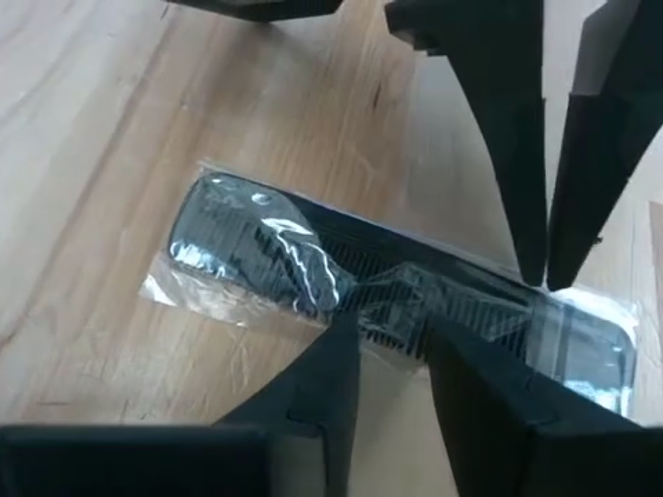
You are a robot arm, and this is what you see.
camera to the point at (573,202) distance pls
It's roughly 10.3 centimetres from the lens.

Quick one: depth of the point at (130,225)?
11.5 centimetres from the camera.

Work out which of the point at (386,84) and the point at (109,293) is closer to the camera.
I'd say the point at (109,293).

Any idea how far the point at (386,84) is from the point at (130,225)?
Approximately 8.8 centimetres.

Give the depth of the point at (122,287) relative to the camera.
It's 10.9 centimetres away.

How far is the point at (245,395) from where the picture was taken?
Its depth is about 10.4 centimetres.

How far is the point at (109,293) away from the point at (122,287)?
Estimated: 0.3 centimetres.

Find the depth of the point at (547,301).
I'd estimate 12.2 centimetres.

